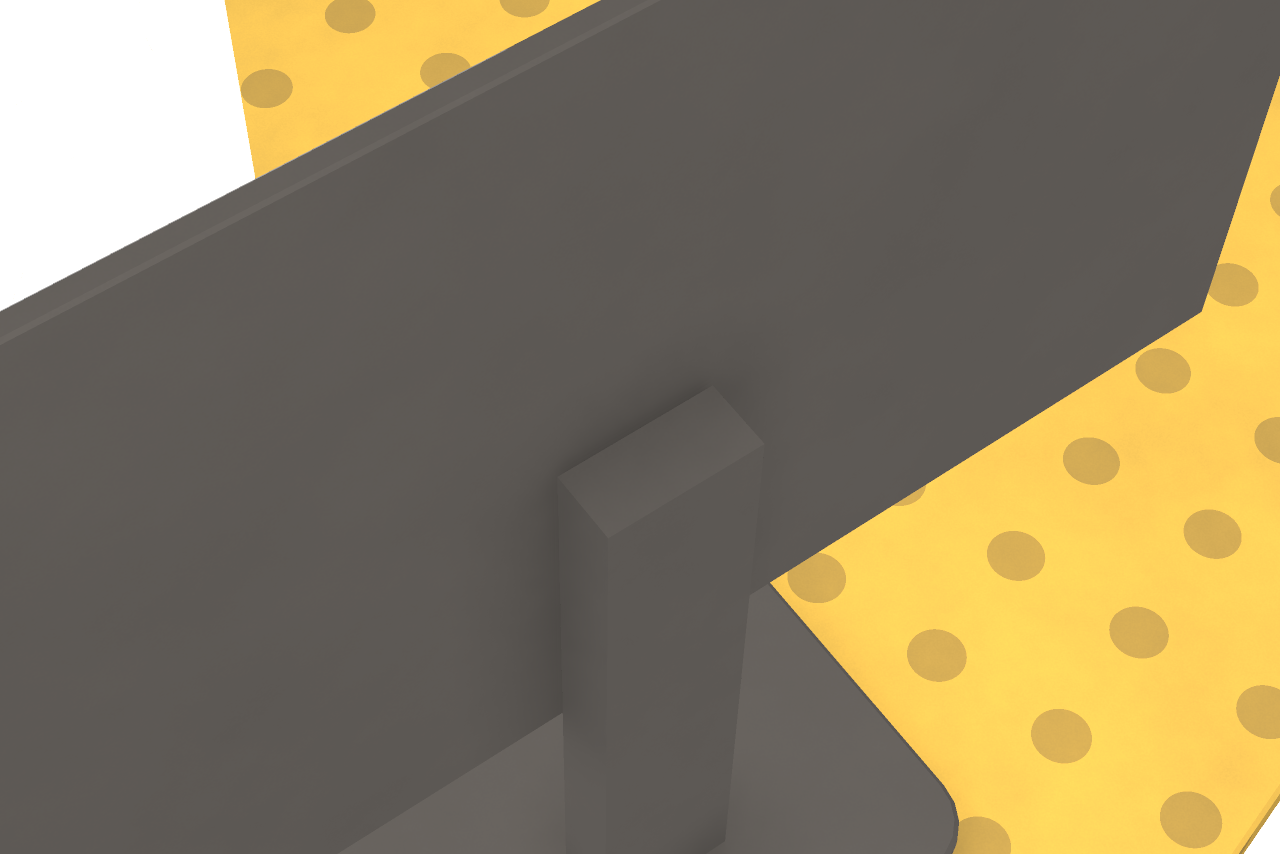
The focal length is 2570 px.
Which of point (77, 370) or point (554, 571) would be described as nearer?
point (77, 370)

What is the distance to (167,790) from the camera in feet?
2.373

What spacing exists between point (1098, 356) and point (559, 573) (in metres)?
0.245

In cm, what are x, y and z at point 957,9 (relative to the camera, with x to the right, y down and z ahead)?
(8.4, -11.1, 68.3)

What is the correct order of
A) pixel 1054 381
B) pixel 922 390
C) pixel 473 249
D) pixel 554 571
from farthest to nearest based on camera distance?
pixel 1054 381
pixel 922 390
pixel 554 571
pixel 473 249

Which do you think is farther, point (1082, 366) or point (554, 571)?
point (1082, 366)

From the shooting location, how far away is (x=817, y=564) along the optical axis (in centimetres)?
104.0

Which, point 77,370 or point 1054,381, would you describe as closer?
point 77,370

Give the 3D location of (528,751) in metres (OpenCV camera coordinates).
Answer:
(-0.043, 0.124, 0.980)

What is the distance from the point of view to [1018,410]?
908 millimetres

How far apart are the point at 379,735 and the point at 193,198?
10.88 inches

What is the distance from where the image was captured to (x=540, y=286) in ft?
2.144

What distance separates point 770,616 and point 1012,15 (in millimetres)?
367

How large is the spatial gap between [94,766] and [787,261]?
9.29 inches

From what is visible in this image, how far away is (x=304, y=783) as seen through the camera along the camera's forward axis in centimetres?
77.3

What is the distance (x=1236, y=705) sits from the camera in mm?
1007

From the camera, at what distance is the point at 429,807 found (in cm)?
96.6

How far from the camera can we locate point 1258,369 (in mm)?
1097

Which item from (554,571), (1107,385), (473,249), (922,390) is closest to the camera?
(473,249)

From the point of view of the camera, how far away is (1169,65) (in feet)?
2.576

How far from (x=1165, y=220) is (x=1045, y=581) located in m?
0.215

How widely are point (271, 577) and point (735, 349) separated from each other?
6.11 inches

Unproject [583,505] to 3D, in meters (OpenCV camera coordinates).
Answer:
(-0.016, 0.022, 0.724)
